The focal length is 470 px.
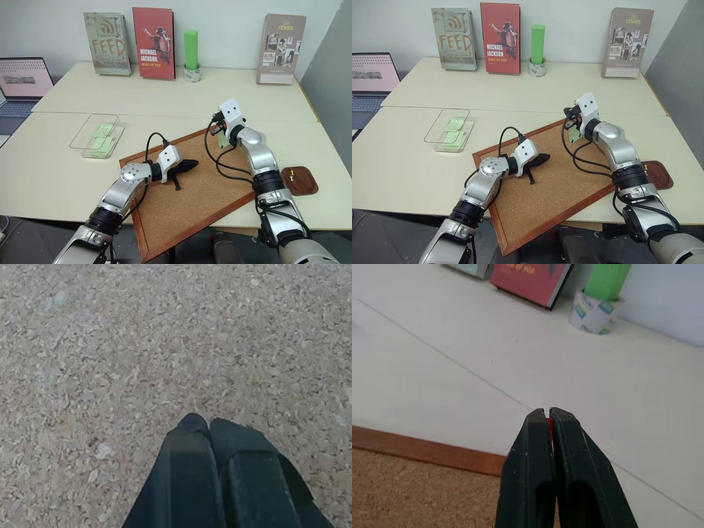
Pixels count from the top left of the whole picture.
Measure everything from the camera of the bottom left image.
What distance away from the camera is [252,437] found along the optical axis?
0.090m

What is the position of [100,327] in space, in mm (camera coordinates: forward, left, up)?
(139, 22, 20)

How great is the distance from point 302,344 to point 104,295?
0.064 meters

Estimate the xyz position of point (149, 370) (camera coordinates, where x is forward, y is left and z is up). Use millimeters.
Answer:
(125, 7, 7)

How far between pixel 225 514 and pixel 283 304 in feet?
0.275

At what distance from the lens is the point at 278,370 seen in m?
0.120

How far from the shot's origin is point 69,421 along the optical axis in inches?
4.56

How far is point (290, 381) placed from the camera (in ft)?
0.385

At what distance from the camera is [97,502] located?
0.329 feet

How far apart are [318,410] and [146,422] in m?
0.040

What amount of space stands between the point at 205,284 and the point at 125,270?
29 millimetres

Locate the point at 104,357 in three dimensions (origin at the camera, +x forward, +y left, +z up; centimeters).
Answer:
(13.0, 2.0, 1.1)

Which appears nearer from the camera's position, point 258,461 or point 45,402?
point 258,461

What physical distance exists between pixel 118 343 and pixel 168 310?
19 mm

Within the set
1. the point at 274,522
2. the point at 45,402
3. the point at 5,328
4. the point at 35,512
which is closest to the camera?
the point at 274,522

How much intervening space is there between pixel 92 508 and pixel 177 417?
0.029 meters

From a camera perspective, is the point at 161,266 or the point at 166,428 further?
the point at 161,266

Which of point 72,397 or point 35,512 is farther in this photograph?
point 72,397

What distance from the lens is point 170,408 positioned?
115mm

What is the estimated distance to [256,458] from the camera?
8.1 cm

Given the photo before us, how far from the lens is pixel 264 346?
126 millimetres

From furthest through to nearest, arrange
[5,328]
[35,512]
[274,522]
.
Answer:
[5,328] → [35,512] → [274,522]

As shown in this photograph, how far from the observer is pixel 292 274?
147 mm
